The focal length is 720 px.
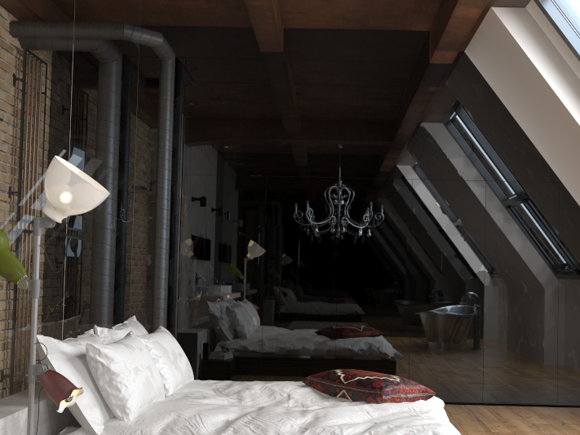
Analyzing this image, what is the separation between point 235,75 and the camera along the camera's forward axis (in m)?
6.68

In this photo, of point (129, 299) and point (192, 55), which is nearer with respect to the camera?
point (129, 299)

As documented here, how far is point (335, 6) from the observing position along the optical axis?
6.12 m

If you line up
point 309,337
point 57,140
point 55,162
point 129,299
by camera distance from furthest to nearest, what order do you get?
point 309,337 → point 129,299 → point 57,140 → point 55,162

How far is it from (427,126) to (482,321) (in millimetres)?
1827

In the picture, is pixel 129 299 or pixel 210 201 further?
pixel 210 201

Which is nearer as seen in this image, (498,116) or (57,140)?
(57,140)

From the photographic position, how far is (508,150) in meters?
6.49

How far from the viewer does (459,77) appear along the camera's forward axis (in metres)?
6.56

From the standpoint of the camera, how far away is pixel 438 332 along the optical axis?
640 cm

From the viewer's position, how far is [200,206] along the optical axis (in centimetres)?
661

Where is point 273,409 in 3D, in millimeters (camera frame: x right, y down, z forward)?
(-86, 1010, 3783)

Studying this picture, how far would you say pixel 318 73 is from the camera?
664 centimetres

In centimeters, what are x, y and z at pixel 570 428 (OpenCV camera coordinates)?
(212, 160, 533)

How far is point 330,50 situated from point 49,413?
14.0 feet

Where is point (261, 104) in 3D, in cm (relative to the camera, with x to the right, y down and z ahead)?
(-26, -102, 665)

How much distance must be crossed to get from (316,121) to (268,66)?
0.66 metres

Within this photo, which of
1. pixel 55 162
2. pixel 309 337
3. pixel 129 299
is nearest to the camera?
pixel 55 162

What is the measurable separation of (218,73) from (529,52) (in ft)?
9.07

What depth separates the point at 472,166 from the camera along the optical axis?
6.49 meters

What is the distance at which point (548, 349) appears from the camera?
20.8ft

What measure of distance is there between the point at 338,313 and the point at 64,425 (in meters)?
3.17

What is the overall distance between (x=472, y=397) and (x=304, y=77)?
3255mm
